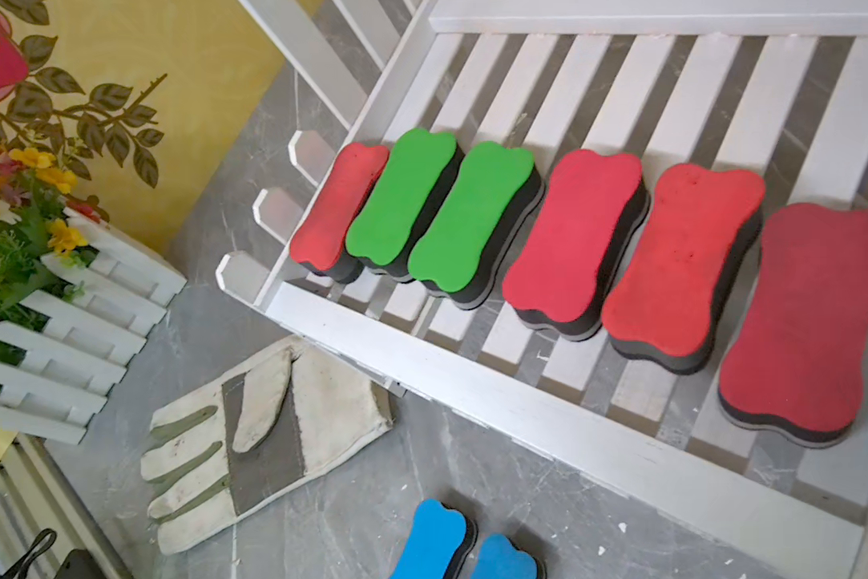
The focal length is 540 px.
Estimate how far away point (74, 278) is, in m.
0.507
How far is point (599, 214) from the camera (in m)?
0.214
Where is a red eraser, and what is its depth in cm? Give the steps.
Position in the image: (790, 378)
Opposite edges: (779, 429), (837, 211)
Apparent size = √((837 - 779)² + (429 - 211)²) = 226 px
Physical size ≈ 7.1 cm
Depth = focal length × physical size / apparent size = 540 × 7.1 / 226 = 17.0 cm
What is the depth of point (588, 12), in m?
0.275
